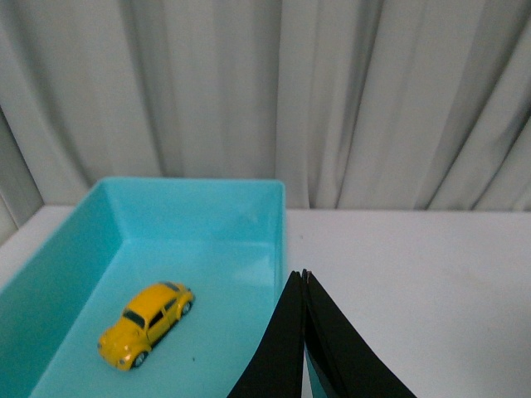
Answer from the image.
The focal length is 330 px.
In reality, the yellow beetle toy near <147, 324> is 47 millimeters wide.
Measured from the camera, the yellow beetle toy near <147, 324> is 313 millimeters away.
